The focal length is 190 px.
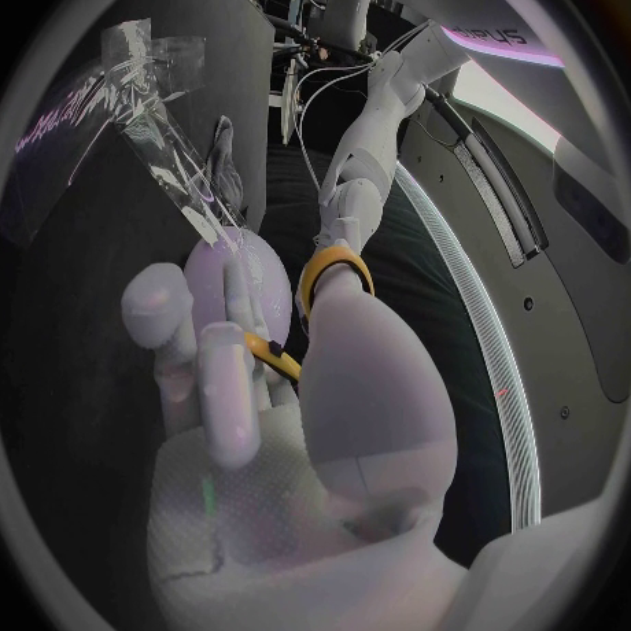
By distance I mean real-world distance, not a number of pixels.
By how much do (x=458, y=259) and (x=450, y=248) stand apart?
0.448 feet

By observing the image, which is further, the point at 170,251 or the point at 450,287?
the point at 450,287

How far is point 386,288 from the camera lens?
117.5 cm

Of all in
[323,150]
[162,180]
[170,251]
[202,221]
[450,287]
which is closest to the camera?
[162,180]

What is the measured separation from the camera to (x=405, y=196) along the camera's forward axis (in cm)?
206.1

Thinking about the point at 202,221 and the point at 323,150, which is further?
the point at 323,150

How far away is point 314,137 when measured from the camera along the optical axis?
214.9cm

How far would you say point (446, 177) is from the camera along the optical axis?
144.4 cm

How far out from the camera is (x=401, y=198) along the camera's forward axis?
1998 millimetres

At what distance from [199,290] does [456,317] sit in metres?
1.61

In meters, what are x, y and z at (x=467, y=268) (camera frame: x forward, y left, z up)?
(1.273, -1.308, 0.326)

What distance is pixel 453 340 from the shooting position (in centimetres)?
110.3

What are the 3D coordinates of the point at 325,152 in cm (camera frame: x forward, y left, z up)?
(228.5, -16.6, 187.7)

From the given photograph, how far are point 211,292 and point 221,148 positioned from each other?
0.681ft

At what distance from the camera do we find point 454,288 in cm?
137.6

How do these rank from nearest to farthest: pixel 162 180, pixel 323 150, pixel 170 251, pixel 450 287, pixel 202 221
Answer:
1. pixel 162 180
2. pixel 202 221
3. pixel 170 251
4. pixel 450 287
5. pixel 323 150

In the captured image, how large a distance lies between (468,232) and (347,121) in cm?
189.5

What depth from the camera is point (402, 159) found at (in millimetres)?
2142

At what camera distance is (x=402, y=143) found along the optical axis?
2.11 m

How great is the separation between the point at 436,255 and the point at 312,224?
1223 mm

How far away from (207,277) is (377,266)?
1.25 meters

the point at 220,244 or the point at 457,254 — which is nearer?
the point at 220,244

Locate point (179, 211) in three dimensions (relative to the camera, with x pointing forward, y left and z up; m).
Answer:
(0.188, 0.178, 0.110)
